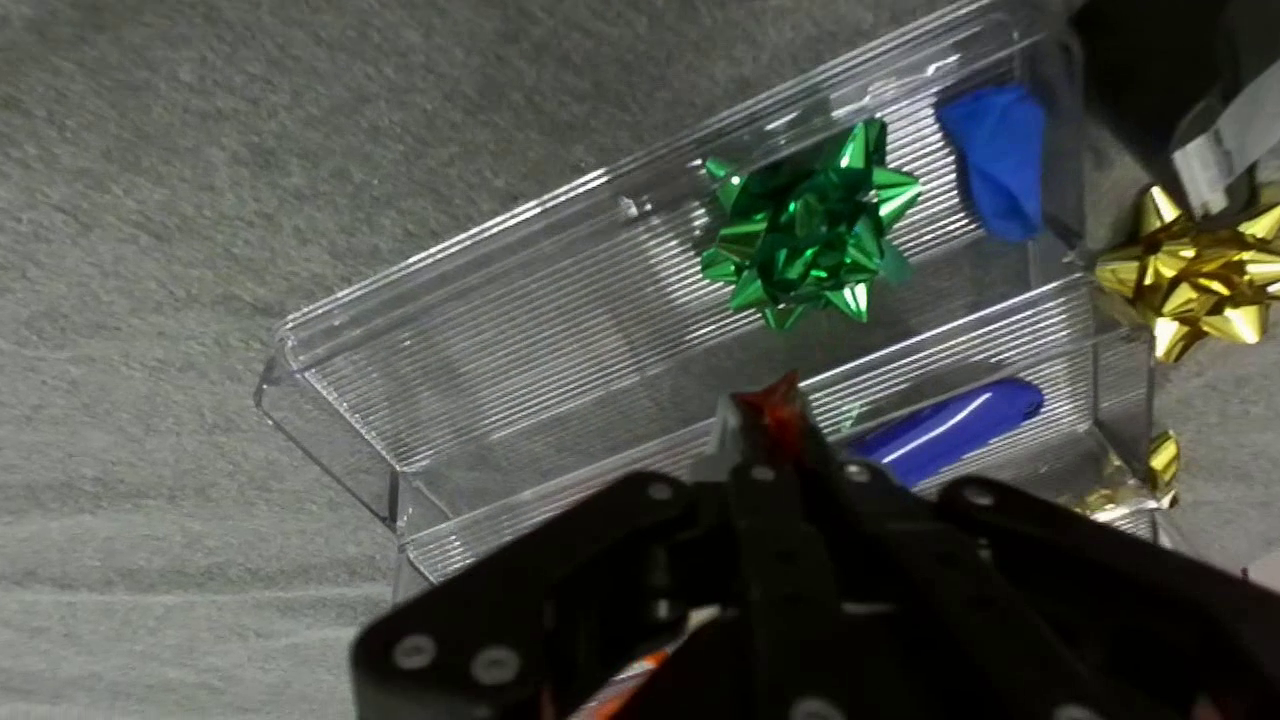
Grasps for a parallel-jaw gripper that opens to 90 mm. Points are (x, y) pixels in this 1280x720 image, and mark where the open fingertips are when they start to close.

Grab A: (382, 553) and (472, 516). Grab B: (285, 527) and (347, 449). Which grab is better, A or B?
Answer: A

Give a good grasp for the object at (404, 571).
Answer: [[390, 542], [452, 517]]

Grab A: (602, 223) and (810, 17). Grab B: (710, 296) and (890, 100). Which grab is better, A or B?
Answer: B

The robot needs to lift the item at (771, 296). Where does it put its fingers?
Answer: [[709, 297], [896, 104]]

